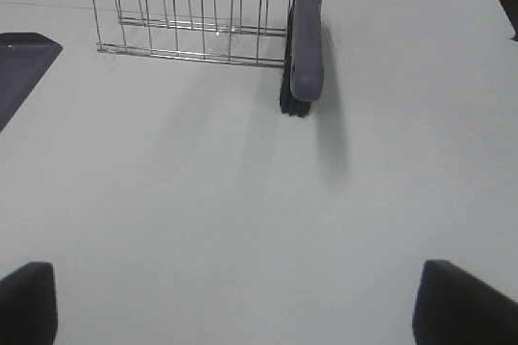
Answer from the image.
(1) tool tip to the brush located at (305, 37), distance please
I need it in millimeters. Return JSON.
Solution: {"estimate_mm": 373}
